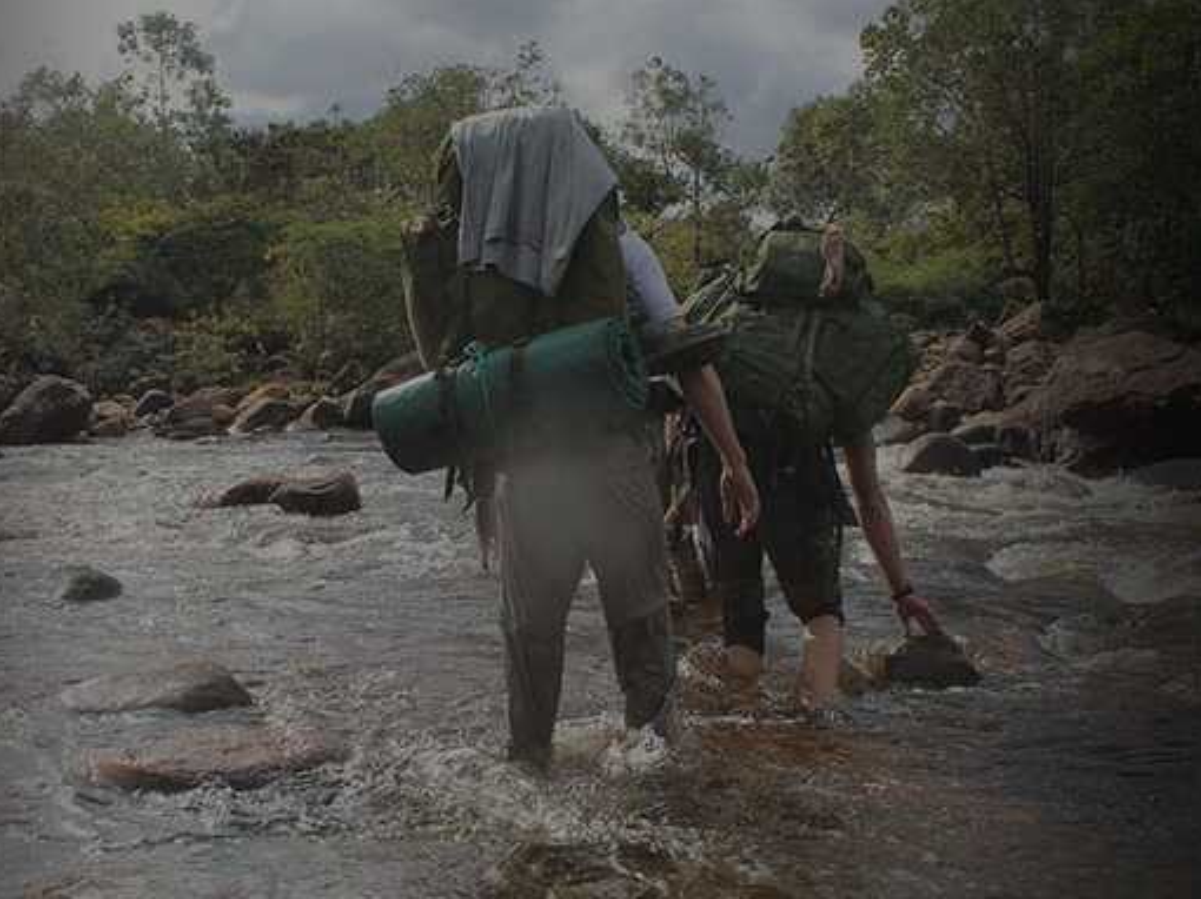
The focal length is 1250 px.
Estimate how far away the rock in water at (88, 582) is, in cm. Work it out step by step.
Edge pixels: (63, 587), (123, 587)
True span ≈ 37.7 cm
Apparent span = 123 - 63 = 60 px
Depth = focal length * true span / apparent span = 1250 * 37.7 / 60 = 785.4 cm
